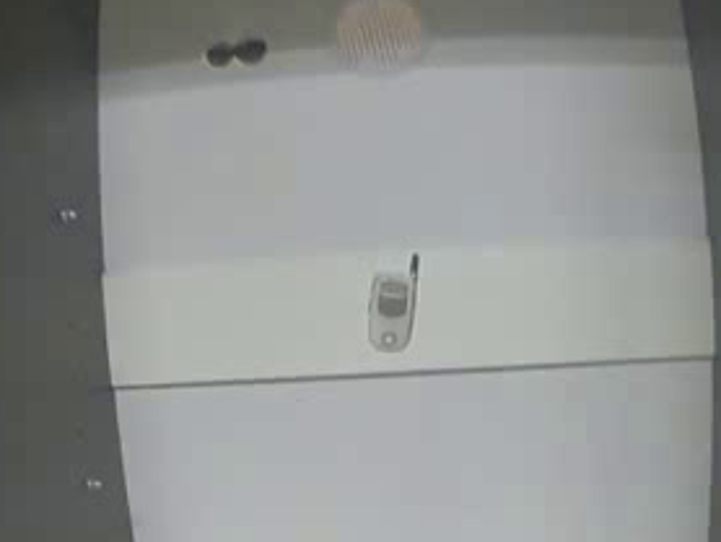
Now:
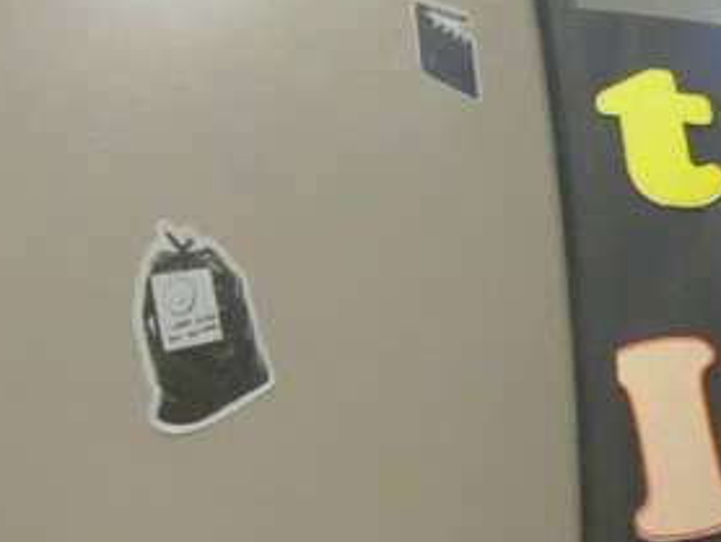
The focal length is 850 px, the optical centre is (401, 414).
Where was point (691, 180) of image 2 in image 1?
out of view
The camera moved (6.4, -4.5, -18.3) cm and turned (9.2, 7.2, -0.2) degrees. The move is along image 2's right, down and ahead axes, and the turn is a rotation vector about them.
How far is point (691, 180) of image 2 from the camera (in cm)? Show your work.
In image 1: out of view, so can't triangulate
Estimated depth ~ 124.6 cm
